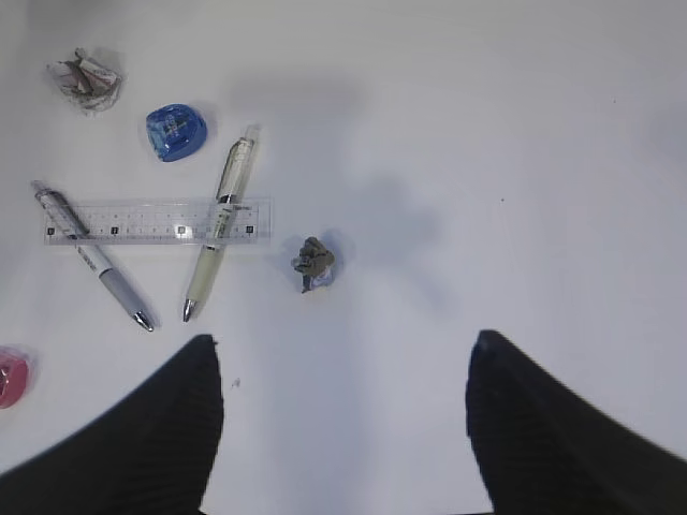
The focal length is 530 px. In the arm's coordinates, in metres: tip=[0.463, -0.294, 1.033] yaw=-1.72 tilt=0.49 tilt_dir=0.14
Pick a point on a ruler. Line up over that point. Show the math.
Ruler: at (115, 222)
Where the gripper would land: (387, 289)
Gap right in the image ≈ -0.201 m
Gap up in the image ≈ 0.050 m
Image right, in the arm's axes = (cos(yaw), sin(yaw)) = (cos(-1.72), sin(-1.72)) = (-0.149, -0.989)
Image up, in the arm's axes = (-sin(yaw), cos(yaw)) = (0.989, -0.149)
Move = gap right × image right + gap up × image up = -0.201 × (-0.149, -0.989) + 0.050 × (0.989, -0.149) = (0.079, 0.191) m
Target = tip + move = (0.463, -0.294) + (0.079, 0.191) = (0.542, -0.103) m
Distance to move = √(0.079² + 0.191²) = 0.207 m
Lined up before moving (within 0.02 m)? 0.207 ≥ 0.02, so no
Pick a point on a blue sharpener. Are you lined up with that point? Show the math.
Blue sharpener: at (177, 131)
Where the gripper would land: (387, 289)
Gap right in the image ≈ -0.151 m
Gap up in the image ≈ 0.115 m
Image right, in the arm's axes = (cos(yaw), sin(yaw)) = (cos(-1.72), sin(-1.72)) = (-0.149, -0.989)
Image up, in the arm's axes = (-sin(yaw), cos(yaw)) = (0.989, -0.149)
Move = gap right × image right + gap up × image up = -0.151 × (-0.149, -0.989) + 0.115 × (0.989, -0.149) = (0.136, 0.132) m
Target = tip + move = (0.463, -0.294) + (0.136, 0.132) = (0.599, -0.162) m
Distance to move = √(0.136² + 0.132²) = 0.190 m
Lined up (within 0.02 m)? 0.190 ≥ 0.02, so no
